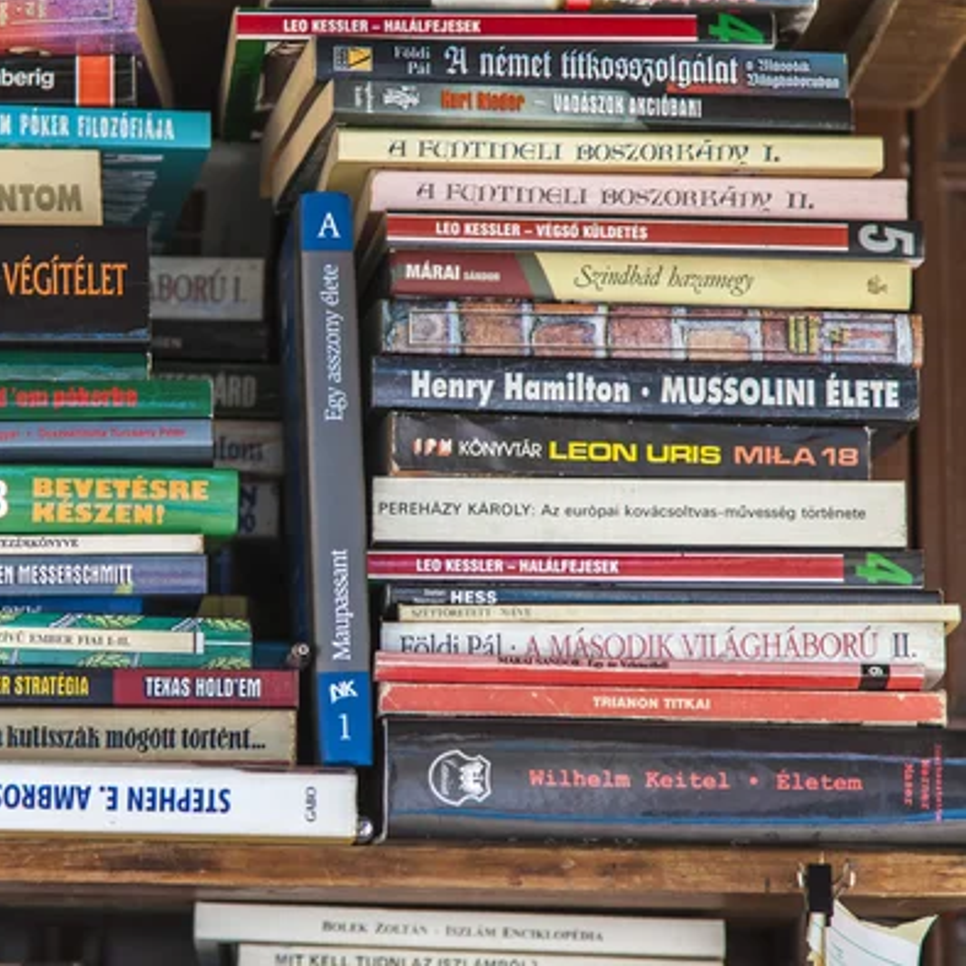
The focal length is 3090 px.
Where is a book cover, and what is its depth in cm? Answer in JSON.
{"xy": [28, 800], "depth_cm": 107.0}
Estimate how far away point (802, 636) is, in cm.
110.6
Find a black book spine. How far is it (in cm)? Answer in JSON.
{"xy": [641, 594], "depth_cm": 111.5}
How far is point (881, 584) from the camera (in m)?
1.112
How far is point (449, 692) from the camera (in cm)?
109.3
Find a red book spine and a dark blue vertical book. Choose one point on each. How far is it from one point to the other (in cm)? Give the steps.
Red book spine: pixel (663, 704), depth ≈ 109.6 cm
Dark blue vertical book: pixel (329, 474), depth ≈ 111.2 cm
Offset in the image plane ≈ 14.4 cm
Depth offset = 111.2 - 109.6 = 1.6 cm
Distance = √(offset in the image plane² + depth offset²) = √(14.4² + 1.6²) = 14.5 cm
